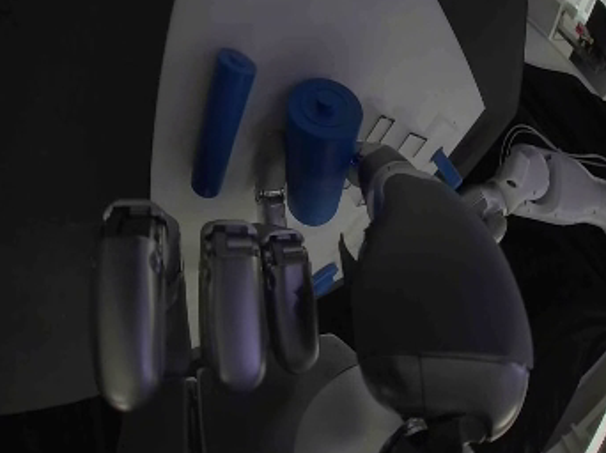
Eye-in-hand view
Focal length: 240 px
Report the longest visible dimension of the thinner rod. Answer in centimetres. 5.2 cm
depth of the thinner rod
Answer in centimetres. 7.9 cm
